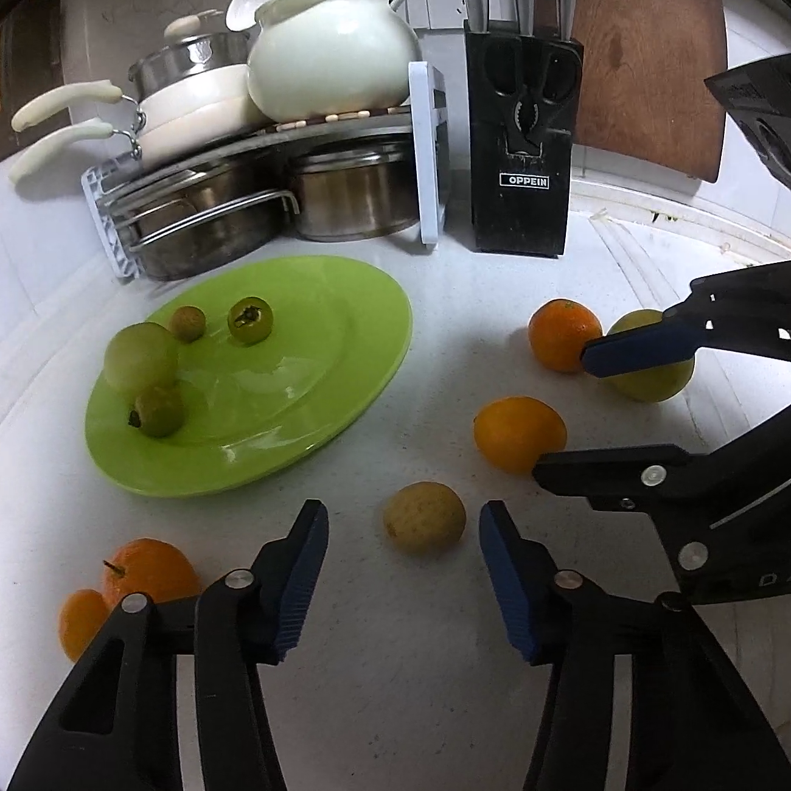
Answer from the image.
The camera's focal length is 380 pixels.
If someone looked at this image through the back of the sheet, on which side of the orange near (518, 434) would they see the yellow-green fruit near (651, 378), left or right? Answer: Left
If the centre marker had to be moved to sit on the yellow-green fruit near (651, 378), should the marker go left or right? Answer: Right
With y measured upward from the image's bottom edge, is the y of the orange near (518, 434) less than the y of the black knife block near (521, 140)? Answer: Yes
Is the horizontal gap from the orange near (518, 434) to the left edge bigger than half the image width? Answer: Yes
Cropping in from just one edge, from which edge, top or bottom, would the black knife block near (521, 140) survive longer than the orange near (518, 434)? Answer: Bottom
